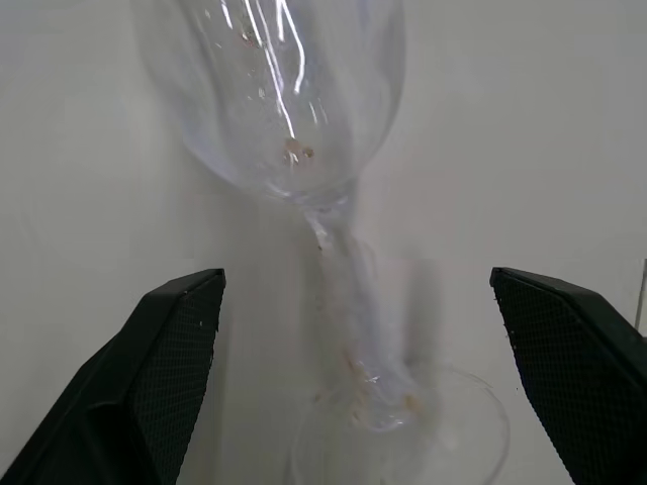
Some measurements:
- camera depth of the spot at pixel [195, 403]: 3 inches
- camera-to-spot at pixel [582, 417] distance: 3 inches
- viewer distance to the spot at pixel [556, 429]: 3 inches
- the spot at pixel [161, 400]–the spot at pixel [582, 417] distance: 3 inches
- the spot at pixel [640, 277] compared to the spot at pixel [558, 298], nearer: the spot at pixel [558, 298]
